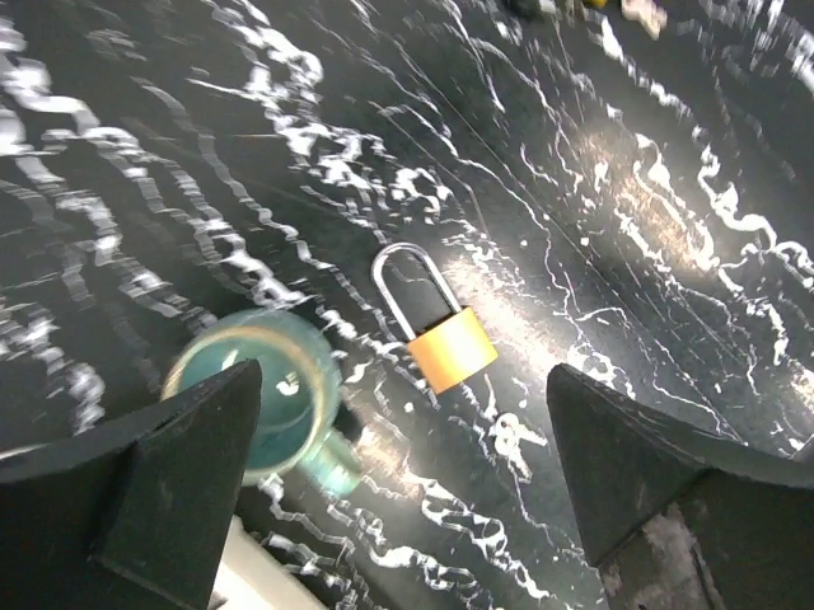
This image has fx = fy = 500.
1. You're trying to reach the brass padlock. Move left or right?
1: left
2: right
2
2. Tell me whether the jaws would still fall short of the brass padlock once pushed 28 cm along their axis.
1: No
2: Yes
1
